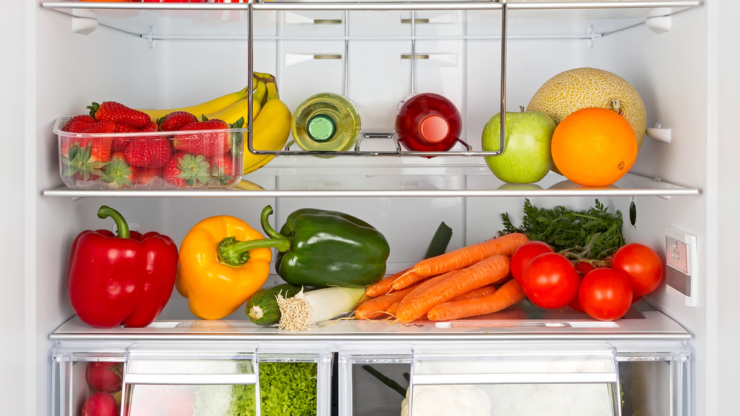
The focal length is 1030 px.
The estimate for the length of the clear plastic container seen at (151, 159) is 148 mm.
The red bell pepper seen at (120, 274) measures 98 mm across.
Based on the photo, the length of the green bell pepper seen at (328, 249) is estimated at 109 mm.
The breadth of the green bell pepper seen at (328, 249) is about 68 mm.
